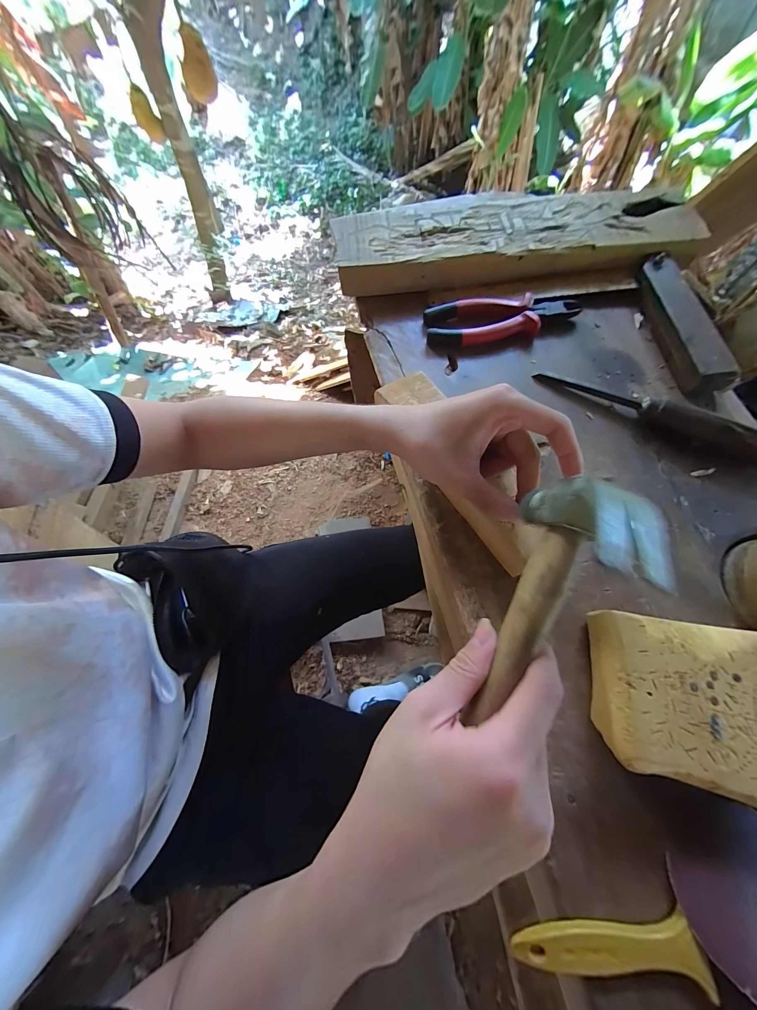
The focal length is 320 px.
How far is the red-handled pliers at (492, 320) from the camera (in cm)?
39.8
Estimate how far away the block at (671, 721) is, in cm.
23.6
